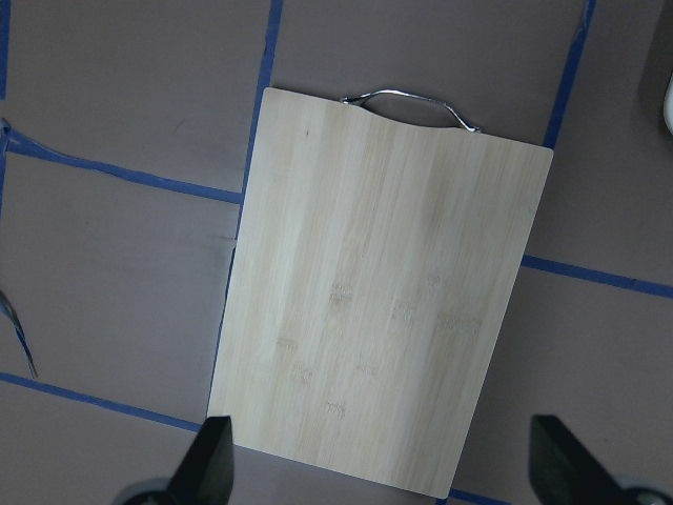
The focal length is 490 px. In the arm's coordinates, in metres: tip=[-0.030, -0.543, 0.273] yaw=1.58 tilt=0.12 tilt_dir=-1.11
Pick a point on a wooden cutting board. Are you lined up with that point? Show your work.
Wooden cutting board: pixel (386, 228)
Going straight down, the gripper lands at: (388, 269)
Error right in the picture ≈ -0.002 m
Error up in the picture ≈ 0.036 m
Picture right, in the arm's axes = (cos(yaw), sin(yaw)) = (cos(1.58), sin(1.58)) = (-0.009, 1.000)
Picture up, in the arm's axes = (-sin(yaw), cos(yaw)) = (-1.000, -0.009)
Move = error right × picture right + error up × picture up = -0.002 × (-0.009, 1.000) + 0.036 × (-1.000, -0.009) = (-0.036, -0.002) m
New position = tip + move = (-0.030, -0.543) + (-0.036, -0.002) = (-0.066, -0.545) m
Distance to move = √((-0.036)² + (-0.002)²) = 0.036 m
Lined up (within 0.02 m)? 0.036 ≥ 0.02, so no
